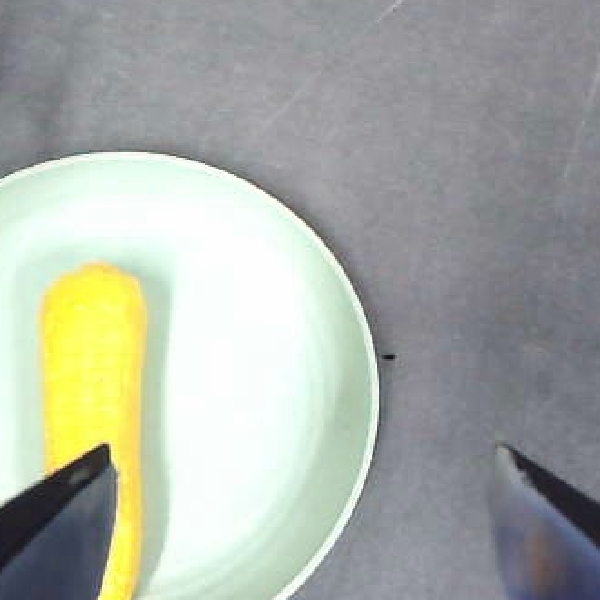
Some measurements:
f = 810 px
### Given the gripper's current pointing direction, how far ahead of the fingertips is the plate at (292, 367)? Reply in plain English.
Looking down the gripper's axis, the fingertips are behind the plate at (292, 367) by 19.9 centimetres.

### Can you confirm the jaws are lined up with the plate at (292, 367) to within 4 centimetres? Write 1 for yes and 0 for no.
0

